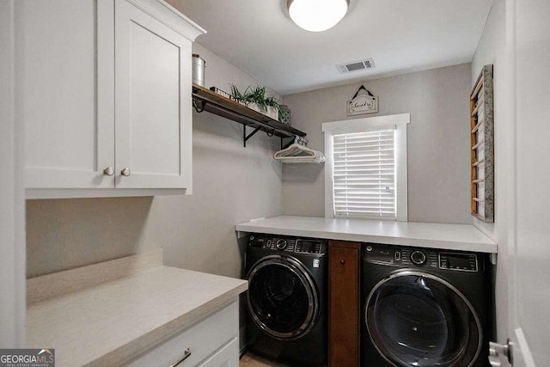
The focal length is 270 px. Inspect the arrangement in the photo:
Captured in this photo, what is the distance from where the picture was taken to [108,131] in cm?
105

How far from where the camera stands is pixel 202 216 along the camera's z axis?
2.02 m

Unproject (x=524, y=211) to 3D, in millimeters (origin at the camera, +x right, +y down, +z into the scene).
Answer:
(573, 65, 624)

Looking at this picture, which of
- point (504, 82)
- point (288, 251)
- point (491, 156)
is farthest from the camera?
point (288, 251)

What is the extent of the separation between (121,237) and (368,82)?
2.57 metres

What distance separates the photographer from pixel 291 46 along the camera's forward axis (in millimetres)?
2088

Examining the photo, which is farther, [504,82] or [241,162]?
[241,162]

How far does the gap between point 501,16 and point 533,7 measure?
121cm

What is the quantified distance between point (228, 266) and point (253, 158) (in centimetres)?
102

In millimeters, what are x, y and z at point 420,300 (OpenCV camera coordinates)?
(935, 751, 1745)

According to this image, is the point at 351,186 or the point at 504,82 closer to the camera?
the point at 504,82

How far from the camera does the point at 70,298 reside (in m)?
1.15

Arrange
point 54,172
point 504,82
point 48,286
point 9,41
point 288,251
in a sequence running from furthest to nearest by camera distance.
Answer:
1. point 288,251
2. point 504,82
3. point 48,286
4. point 54,172
5. point 9,41

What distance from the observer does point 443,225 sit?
2.34 metres

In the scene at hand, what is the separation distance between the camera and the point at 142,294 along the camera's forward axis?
1199 millimetres

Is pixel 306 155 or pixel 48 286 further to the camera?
pixel 306 155

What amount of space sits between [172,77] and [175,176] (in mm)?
488

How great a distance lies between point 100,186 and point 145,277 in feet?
2.11

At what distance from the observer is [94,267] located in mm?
1304

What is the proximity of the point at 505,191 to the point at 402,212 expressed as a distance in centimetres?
127

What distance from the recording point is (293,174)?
313 cm

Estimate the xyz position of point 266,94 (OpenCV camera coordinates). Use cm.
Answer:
(-9, -95, 290)

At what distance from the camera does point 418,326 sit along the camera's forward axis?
1764mm
